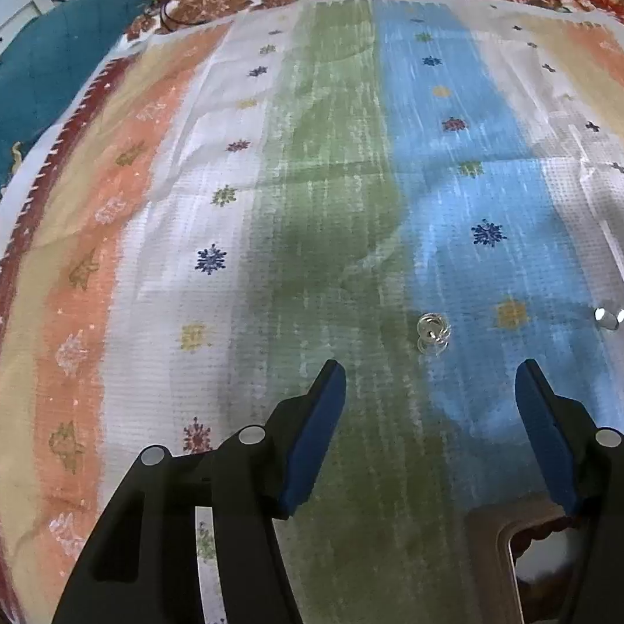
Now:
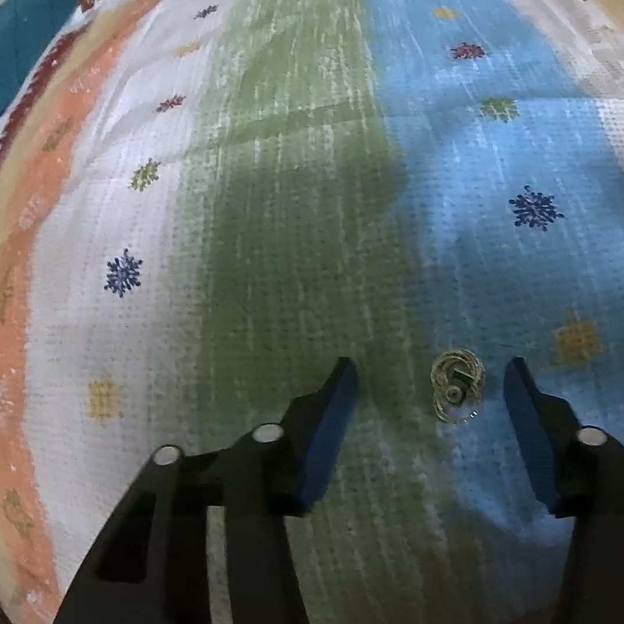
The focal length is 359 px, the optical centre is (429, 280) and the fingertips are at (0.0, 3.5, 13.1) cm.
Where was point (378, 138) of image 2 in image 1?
[390, 187]
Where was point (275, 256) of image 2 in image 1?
[324, 255]
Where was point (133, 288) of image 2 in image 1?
[219, 269]
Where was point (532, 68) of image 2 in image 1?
[499, 136]
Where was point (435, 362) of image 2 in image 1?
[420, 319]
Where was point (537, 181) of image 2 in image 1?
[492, 216]
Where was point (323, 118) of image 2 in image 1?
[354, 171]
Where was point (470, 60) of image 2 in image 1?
[455, 131]
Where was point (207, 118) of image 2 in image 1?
[270, 162]
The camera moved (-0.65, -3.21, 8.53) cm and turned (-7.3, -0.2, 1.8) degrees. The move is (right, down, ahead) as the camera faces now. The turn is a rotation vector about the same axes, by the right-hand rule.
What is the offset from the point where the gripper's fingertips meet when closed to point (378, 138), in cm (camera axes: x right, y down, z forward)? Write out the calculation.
Match in image 1: (390, 187)
Lens distortion: small
With the camera's turn undone = (390, 187) rotated by (7.3, 0.2, -1.8) degrees = (386, 138)
Parallax in x = 386 − 378 = 8 px, too small to triangulate
Depth ≈ 15.5 cm
Right of the camera ≈ -2.4 cm
Down from the camera ≈ -6.5 cm
Offset = (right, down, depth) − fingertips = (-2.4, -6.5, 15.5) − (0.0, 3.5, 13.1) = (-2.4, -10.0, 2.4) cm
Between the fingers? no
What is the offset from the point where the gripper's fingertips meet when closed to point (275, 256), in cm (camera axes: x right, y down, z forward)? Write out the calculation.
Match in image 1: (324, 255)
Lens distortion: too large to triangulate
Depth ≈ 13.0 cm
Right of the camera ≈ -6.0 cm
Down from the camera ≈ -0.9 cm
Offset = (right, down, depth) − fingertips = (-6.0, -0.9, 13.0) − (0.0, 3.5, 13.1) = (-6.0, -4.4, -0.1) cm
Between the fingers? no
